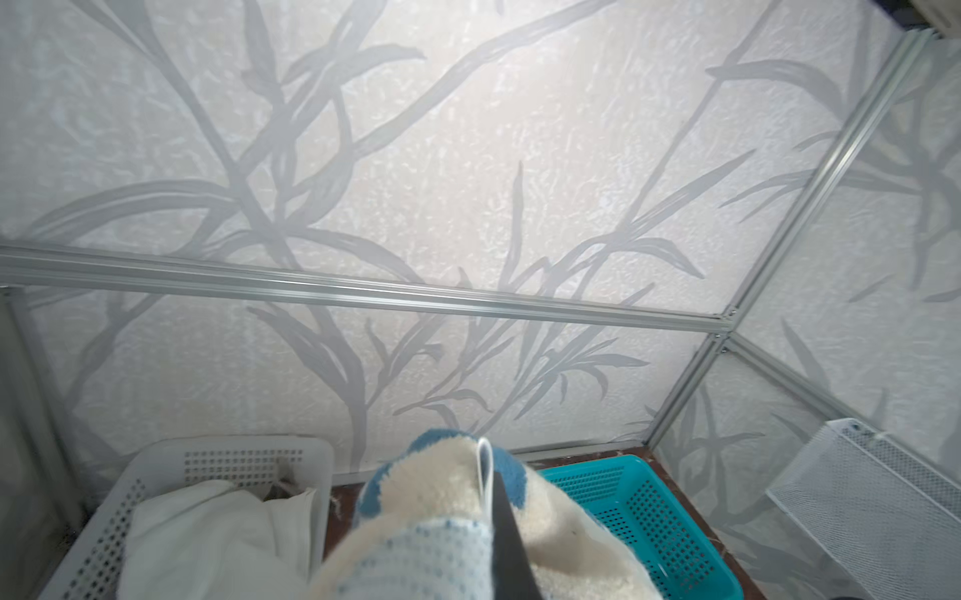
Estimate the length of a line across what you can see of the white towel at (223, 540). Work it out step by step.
Actual size ≈ 22.4 cm
Edges: (126, 540), (310, 540)
Size in the image = 310 − 126 = 184 px
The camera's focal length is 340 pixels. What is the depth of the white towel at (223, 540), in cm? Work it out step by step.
Distance = focal length × actual size / size in the image = 340 × 22.4 / 184 = 41.4 cm
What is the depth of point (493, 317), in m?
0.609
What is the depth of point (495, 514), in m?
0.076
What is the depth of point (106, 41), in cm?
30.6
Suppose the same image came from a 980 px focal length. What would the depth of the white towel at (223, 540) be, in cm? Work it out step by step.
Distance = focal length × actual size / size in the image = 980 × 22.4 / 184 = 119.3 cm
